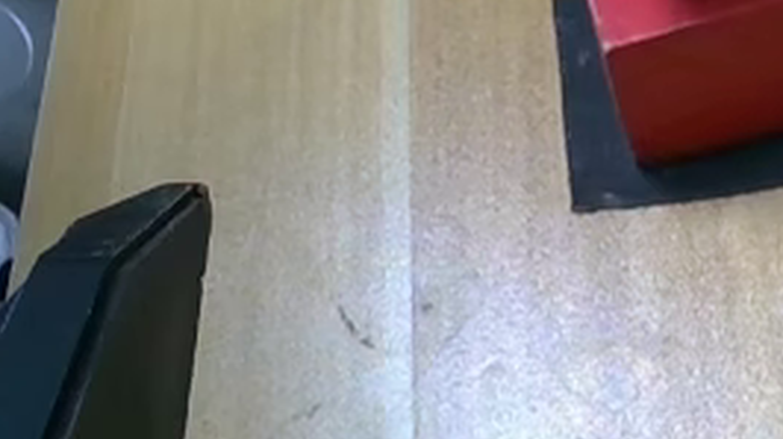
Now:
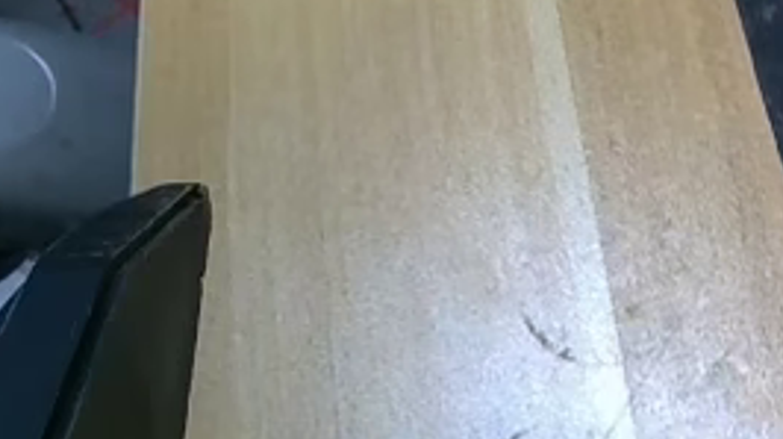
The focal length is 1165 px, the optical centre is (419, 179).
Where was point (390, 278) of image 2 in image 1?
[233, 263]
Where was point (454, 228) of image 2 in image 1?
[293, 224]
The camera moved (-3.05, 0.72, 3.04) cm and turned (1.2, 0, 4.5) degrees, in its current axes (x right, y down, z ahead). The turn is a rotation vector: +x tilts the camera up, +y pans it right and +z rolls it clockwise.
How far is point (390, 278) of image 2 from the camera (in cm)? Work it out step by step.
Match in image 1: (233, 263)
Lens distortion: small
Without the rotation = (233, 263) rotated by (-1.2, 0, -4.5) degrees = (241, 302)
Shift in x = 241 − 390 = -149 px
Pixels from centre = 241 − 419 = -178 px
Depth = (focal length × move right − pixels from centre × move ahead) ÷ shift = (1165 × (-3.05) − (-178) × 3.04) ÷ (-149) = (-3553.25 − (-541.12)) ÷ (-149) = -3012.13 ÷ (-149) = 20.2 cm
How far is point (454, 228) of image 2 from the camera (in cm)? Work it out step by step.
Match in image 1: (293, 224)
Lens distortion: small
Without the rotation = (293, 224) rotated by (-1.2, 0, -4.5) degrees = (298, 258)
Shift in x = 298 − 454 = -156 px
Pixels from centre = 298 − 419 = -121 px
Depth = (focal length × move right − pixels from centre × move ahead) ÷ shift = (1165 × (-3.05) − (-121) × 3.04) ÷ (-156) = (-3553.25 − (-367.84)) ÷ (-156) = -3185.41 ÷ (-156) = 20.4 cm
